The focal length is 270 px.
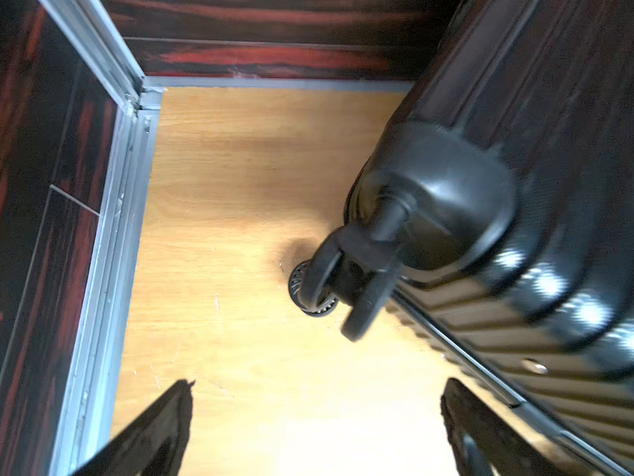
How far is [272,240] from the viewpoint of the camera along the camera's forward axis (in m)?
0.333

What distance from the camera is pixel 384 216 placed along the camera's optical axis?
0.486 ft

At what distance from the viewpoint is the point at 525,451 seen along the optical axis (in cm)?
6.5

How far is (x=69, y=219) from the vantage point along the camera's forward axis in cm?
30.2

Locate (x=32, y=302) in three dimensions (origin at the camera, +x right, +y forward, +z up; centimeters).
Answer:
(-28.9, 25.7, -6.2)

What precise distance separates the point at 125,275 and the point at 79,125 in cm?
18.3

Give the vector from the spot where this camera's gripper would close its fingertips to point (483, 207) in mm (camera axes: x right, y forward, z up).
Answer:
(86, 40, 65)

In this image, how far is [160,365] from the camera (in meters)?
0.282

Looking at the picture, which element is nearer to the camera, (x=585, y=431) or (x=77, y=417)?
(x=585, y=431)

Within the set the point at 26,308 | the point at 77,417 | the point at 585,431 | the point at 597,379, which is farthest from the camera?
the point at 77,417

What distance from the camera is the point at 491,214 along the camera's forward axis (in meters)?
0.134

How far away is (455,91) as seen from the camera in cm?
15.4

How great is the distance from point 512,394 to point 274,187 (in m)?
0.305

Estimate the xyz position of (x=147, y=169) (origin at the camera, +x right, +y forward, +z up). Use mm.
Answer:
(-229, 349, 87)

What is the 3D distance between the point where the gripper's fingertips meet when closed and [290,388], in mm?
221

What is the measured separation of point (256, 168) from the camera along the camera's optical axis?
1.184ft

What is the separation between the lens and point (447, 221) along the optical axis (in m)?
0.141

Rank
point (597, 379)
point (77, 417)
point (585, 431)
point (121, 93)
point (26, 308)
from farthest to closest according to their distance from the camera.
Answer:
point (121, 93) > point (77, 417) > point (26, 308) > point (585, 431) > point (597, 379)

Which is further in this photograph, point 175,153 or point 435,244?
point 175,153

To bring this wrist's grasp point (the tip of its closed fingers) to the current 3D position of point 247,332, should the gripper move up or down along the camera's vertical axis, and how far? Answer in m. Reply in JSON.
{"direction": "down", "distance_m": 0.050}

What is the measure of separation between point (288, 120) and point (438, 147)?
0.962ft

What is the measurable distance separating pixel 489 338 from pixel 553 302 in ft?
0.173

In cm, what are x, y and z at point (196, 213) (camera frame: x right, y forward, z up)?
(-15.5, 33.4, 2.9)

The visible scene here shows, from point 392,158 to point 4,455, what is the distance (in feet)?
1.320

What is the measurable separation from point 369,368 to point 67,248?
373mm

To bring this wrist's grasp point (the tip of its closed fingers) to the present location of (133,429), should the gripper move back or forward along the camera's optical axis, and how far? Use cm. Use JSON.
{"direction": "back", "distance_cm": 2.8}

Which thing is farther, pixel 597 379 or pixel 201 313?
pixel 201 313
